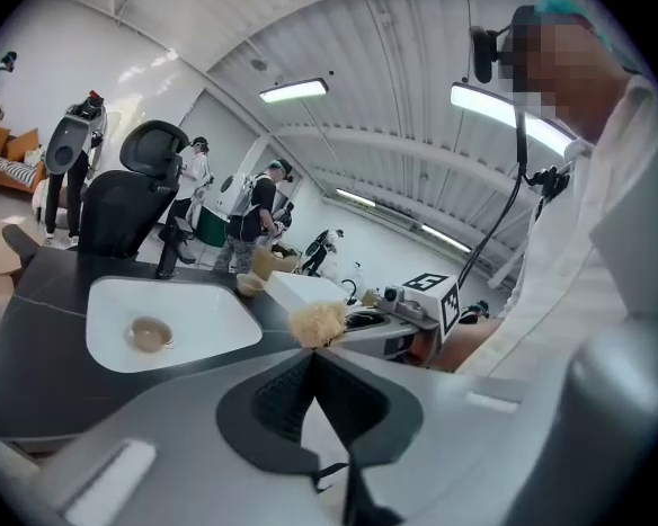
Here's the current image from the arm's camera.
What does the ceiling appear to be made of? The ceiling appears to be made of corrugated metal panels.
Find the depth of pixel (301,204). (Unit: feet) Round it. It's 15 ft away.
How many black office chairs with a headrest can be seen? There is one black office chair with a headrest.
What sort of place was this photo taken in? It was taken in a large, white-walled indoor space like a warehouse or workshop, with several people in it.
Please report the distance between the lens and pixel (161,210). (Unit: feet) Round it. I'd say 2 ft.
